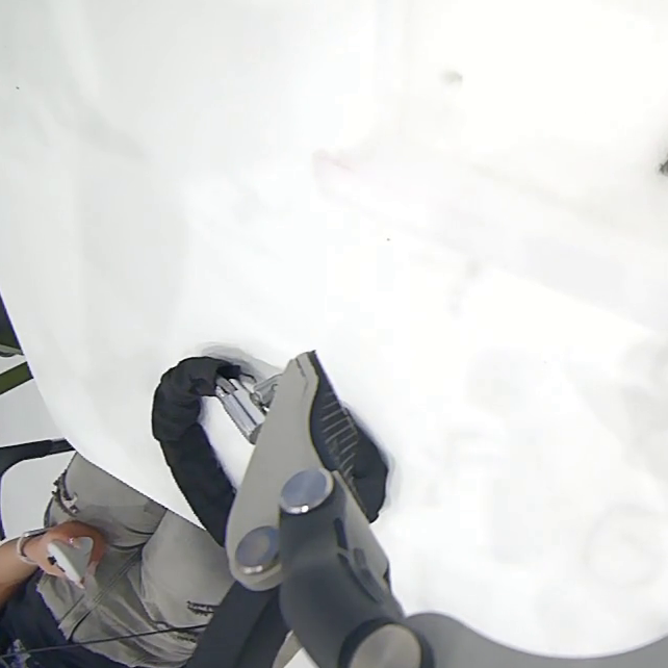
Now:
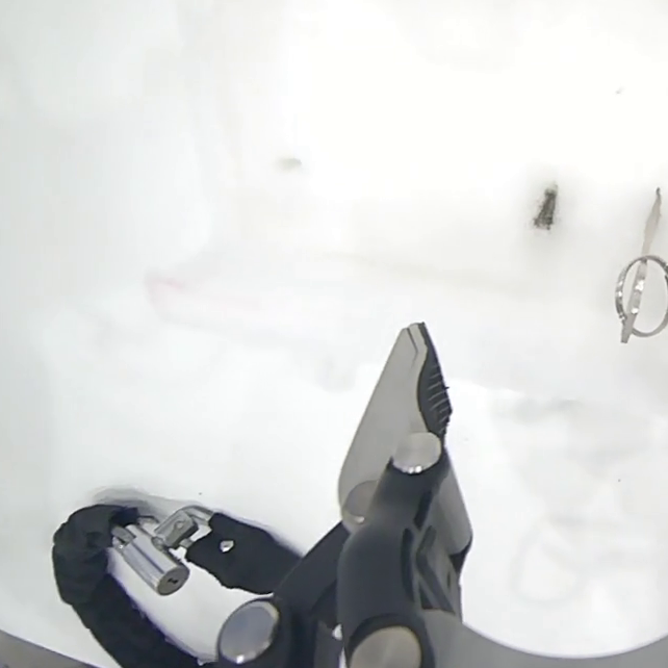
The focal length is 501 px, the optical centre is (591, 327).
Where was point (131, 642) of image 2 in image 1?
[203, 486]
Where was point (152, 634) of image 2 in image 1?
[222, 483]
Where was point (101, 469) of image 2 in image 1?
[214, 327]
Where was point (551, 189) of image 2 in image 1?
out of view
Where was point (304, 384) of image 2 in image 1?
[416, 281]
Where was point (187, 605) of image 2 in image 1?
hidden
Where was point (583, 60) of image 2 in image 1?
out of view
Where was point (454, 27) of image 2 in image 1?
out of view
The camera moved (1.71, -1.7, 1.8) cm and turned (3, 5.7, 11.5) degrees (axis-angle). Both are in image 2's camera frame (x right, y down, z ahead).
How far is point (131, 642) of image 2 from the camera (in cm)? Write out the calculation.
Match in image 1: (203, 486)
Lens distortion: too large to triangulate
Estimated depth ≈ 34.7 cm
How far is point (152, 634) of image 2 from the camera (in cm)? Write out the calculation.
Match in image 1: (222, 483)
Lens distortion: too large to triangulate
Estimated depth ≈ 35.9 cm
